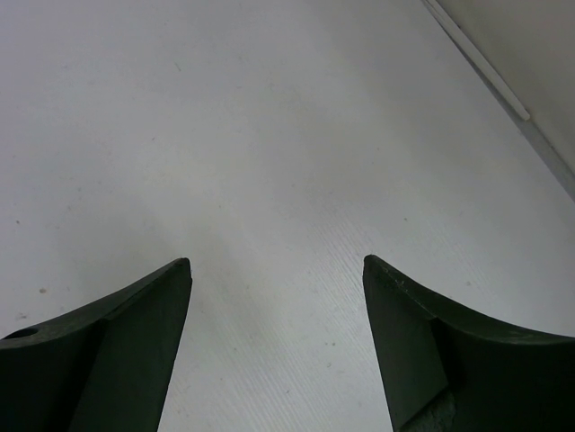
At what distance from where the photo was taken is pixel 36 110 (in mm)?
351

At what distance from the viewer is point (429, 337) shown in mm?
79

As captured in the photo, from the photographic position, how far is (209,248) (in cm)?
33.5

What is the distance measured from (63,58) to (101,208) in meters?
0.17

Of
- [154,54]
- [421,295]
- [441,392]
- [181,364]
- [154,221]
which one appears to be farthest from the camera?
[154,54]

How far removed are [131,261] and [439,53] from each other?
385mm

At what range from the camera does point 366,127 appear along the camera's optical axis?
36.5cm

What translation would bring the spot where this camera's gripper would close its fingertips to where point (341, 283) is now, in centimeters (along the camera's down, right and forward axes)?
(4.2, 5.5, 18.7)

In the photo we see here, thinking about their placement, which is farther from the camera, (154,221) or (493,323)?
(154,221)

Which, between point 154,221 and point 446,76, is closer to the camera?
point 154,221

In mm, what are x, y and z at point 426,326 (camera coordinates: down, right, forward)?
(25, 31, 81)

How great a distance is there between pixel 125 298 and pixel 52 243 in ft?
0.95

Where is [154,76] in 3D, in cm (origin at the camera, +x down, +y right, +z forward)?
(-14.6, -13.8, 36.3)

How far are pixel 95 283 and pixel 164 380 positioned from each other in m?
0.25

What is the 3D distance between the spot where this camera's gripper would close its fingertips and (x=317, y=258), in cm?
19.3

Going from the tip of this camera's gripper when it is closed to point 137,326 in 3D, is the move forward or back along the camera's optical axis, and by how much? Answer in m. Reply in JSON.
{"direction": "back", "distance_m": 0.052}

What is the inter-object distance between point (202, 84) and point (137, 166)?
108 millimetres

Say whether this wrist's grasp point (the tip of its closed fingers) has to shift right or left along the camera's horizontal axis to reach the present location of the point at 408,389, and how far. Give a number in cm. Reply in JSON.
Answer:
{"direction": "right", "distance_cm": 3.7}

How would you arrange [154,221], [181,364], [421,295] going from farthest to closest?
[154,221]
[181,364]
[421,295]

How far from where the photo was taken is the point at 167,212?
0.34 m

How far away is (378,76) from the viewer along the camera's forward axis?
1.233 feet

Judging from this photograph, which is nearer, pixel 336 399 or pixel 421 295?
pixel 421 295

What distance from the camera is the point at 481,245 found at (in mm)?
349

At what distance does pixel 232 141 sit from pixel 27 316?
247 mm

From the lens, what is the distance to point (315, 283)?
0.34 metres

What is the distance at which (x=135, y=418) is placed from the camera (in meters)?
0.09

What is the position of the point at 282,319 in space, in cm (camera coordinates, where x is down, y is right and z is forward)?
(9.3, -0.6, 32.7)
